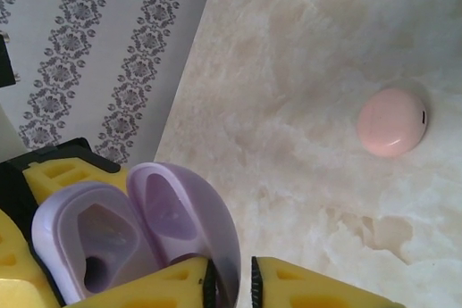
Q: State which way the pale purple case at (100,239) must move sideways for it to be horizontally centred in the photo.
A: Right
Q: Which direction, right or left, gets the pale purple case at (100,239) over to the pale pink round case at (391,123)?
A: Right
Q: The pale pink round case at (391,123) doesn't move. Which direction in the frame, up or down, does the pale purple case at (100,239) have to travel to reach it?
A: Up
Q: i need to know: does the pale pink round case at (391,123) go farther from the camera or closer to the camera when it's moved to the pale purple case at (100,239)?
A: Closer
Q: Is the pale pink round case at (391,123) too wide to fit in a gripper that opens to 10 centimeters?
A: Nope
